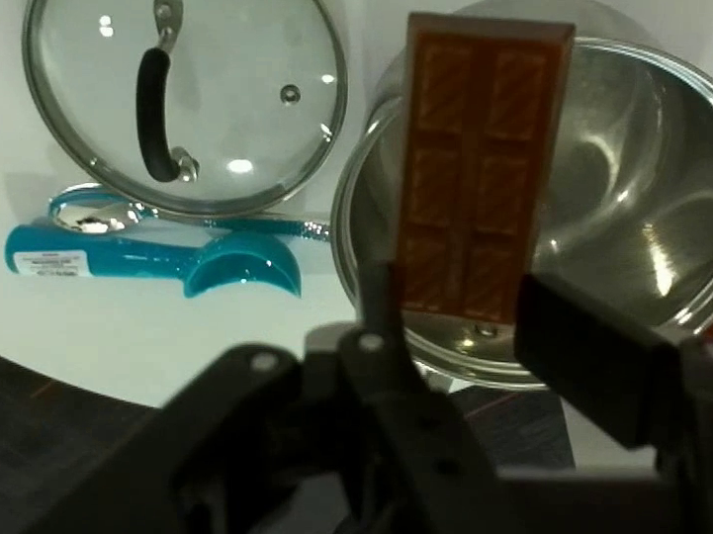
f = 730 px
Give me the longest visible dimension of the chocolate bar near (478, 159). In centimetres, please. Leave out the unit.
6.9

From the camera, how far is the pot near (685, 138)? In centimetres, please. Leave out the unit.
34.9

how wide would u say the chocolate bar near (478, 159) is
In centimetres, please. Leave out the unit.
3.2

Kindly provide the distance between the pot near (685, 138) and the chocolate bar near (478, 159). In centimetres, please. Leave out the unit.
23.4

